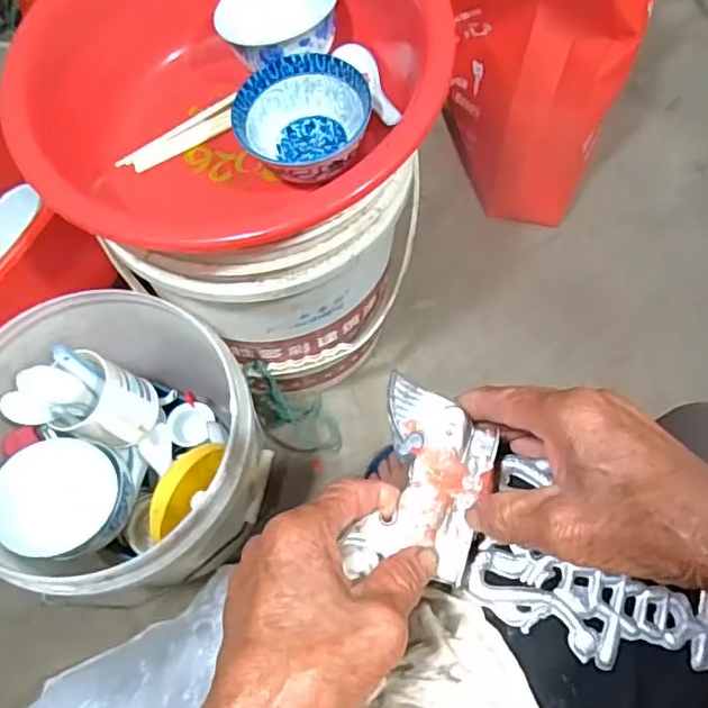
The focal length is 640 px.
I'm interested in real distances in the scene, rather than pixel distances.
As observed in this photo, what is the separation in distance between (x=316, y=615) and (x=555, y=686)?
137 mm

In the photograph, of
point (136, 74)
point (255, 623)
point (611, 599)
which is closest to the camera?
point (255, 623)

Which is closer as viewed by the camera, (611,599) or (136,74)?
(611,599)

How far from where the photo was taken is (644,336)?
85.6 cm

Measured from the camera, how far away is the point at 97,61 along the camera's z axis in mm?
561

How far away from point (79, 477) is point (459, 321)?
504 mm

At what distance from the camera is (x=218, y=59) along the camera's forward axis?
2.057 feet

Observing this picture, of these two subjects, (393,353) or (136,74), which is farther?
(393,353)

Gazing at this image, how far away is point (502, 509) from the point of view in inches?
10.59

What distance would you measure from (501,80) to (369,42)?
1.029 ft

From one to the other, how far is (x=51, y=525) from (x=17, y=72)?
39.1cm

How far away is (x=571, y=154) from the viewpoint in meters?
0.83

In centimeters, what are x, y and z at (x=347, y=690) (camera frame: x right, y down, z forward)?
(-0.2, 11.7, 22.2)

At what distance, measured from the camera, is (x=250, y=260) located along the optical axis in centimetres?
50.6

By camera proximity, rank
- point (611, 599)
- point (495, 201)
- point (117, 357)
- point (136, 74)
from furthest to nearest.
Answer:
1. point (495, 201)
2. point (117, 357)
3. point (136, 74)
4. point (611, 599)

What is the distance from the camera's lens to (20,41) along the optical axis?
508 millimetres

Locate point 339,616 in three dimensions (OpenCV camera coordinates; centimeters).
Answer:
(-0.5, 9.5, 23.3)

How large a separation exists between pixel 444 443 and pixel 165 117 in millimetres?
465

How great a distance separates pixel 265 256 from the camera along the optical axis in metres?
0.51

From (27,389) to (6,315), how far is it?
0.08 m

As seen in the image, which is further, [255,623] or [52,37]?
[52,37]

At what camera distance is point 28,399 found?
619 millimetres

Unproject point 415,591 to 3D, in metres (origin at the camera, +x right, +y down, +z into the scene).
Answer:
(0.025, 0.098, 0.264)
